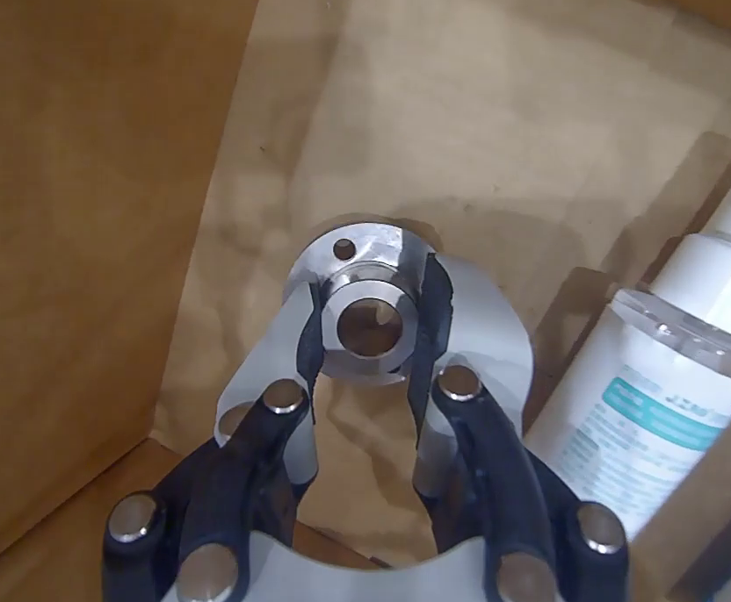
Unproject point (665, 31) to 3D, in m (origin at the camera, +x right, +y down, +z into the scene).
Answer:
(0.077, -0.070, 0.100)

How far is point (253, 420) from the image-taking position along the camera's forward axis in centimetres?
8.1

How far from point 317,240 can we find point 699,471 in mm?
142

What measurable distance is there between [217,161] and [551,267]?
0.378 ft

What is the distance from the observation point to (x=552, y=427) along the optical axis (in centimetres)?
11.3

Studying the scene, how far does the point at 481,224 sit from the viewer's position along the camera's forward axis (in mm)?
127

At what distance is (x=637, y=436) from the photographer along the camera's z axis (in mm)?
96

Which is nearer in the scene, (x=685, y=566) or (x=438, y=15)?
(x=438, y=15)

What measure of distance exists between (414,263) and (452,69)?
5.7 centimetres

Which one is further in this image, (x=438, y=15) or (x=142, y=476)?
(x=142, y=476)

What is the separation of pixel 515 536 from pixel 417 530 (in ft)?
0.388

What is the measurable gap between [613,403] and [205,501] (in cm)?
9.1

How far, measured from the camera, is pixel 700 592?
13.5cm

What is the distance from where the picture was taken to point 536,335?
5.15 inches

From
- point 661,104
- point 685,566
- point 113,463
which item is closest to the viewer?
point 661,104

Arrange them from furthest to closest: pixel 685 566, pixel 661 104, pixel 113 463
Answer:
pixel 113 463 > pixel 685 566 > pixel 661 104

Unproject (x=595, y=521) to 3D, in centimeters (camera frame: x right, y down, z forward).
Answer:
(3.6, 3.5, 6.5)

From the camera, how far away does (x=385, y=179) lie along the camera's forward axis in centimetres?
13.1

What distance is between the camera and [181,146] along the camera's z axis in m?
0.129

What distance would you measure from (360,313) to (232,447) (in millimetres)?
59

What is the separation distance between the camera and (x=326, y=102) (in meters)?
0.129

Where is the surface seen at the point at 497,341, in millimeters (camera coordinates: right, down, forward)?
(28, 9, 92)
